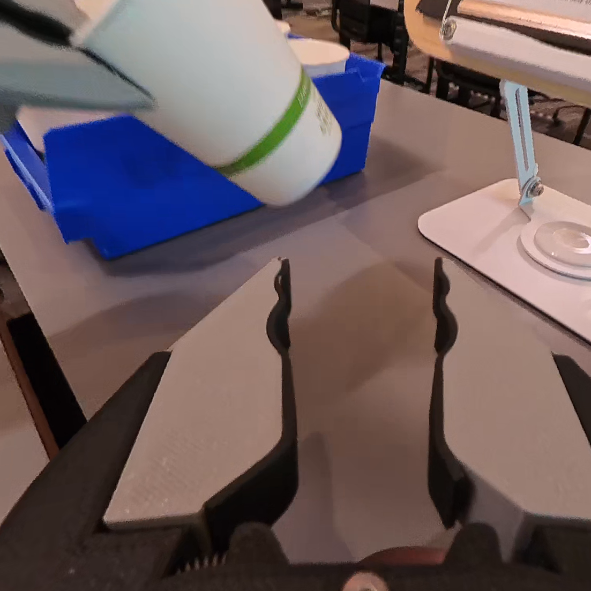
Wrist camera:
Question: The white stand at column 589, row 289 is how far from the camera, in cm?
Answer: 28.8 centimeters

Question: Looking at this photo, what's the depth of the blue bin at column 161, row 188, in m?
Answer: 0.341 meters

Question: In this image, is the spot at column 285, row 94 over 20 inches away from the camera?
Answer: No

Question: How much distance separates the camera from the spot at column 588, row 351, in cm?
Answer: 24.9 centimeters

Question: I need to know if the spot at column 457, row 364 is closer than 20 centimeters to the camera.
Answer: Yes

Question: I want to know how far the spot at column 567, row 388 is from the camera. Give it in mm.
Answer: 76 millimeters

